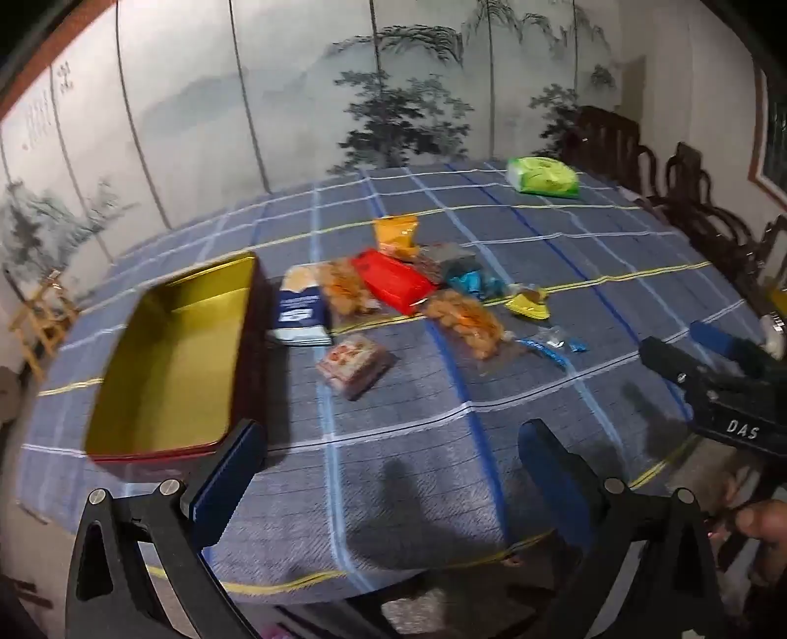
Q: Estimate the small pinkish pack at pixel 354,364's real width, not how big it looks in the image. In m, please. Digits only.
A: 0.049
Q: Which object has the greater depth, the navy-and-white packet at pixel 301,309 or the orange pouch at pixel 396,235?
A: orange pouch
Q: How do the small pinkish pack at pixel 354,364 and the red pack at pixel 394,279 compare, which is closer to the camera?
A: small pinkish pack
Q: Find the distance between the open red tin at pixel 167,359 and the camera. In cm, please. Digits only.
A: 28.2
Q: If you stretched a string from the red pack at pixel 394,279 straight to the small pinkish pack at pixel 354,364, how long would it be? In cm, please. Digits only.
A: 12.4
